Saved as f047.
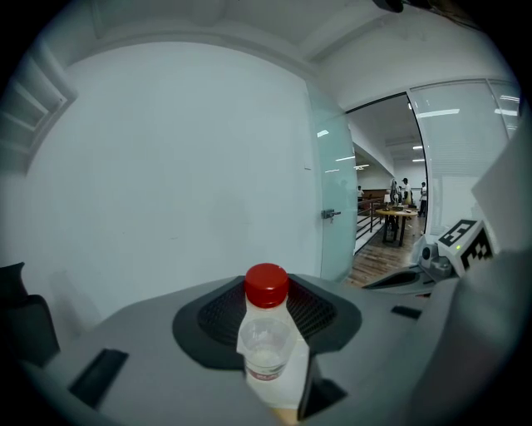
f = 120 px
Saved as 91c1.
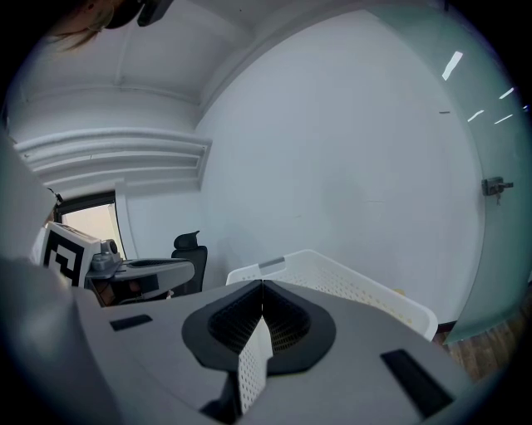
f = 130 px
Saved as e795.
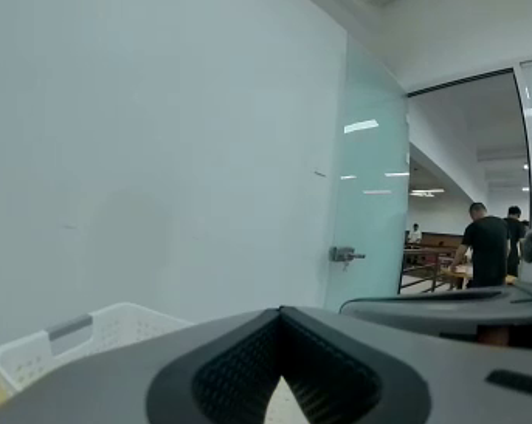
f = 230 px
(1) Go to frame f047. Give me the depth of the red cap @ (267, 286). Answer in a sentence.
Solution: The range from the camera to the red cap @ (267, 286) is 8.4 centimeters.
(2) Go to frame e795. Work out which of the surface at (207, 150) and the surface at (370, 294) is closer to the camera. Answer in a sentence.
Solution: Weighing the surface at (207, 150) against the surface at (370, 294) for camera distance, the nearer is the surface at (207, 150).
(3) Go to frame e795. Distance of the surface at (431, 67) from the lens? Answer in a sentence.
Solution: The distance from the camera to the surface at (431, 67) is 142.4 centimeters.
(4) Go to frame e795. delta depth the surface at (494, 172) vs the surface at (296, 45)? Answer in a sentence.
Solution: The surface at (494, 172) sits deeper in the scene than the surface at (296, 45), by 292.5 centimeters.
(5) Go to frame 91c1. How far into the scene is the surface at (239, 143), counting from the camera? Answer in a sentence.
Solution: From the lens, the surface at (239, 143) is about 99.3 centimeters away.
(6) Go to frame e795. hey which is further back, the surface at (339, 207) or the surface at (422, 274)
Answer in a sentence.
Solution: In terms of distance to the camera, between the surface at (339, 207) and the surface at (422, 274) the larger belongs to the surface at (422, 274).
